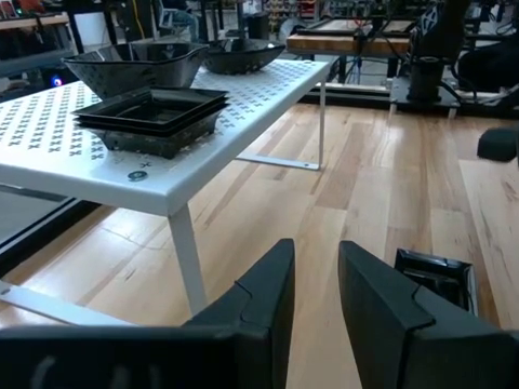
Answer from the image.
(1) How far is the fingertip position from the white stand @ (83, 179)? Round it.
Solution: 13 cm.
